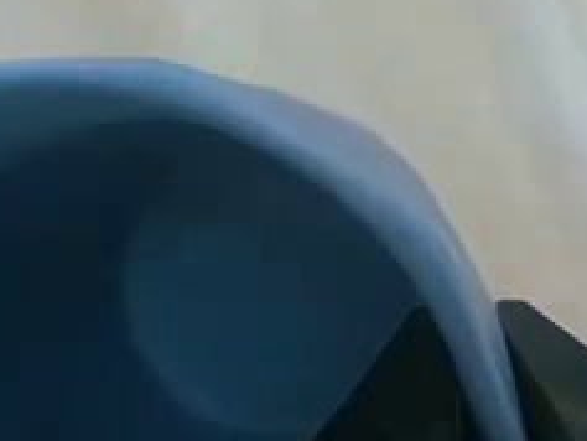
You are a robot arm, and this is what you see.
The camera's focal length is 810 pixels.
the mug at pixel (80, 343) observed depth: 5.9 in
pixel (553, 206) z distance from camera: 14.7 in
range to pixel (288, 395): 6.1 in
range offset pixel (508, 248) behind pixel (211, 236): 9.0 in
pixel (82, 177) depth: 5.3 in
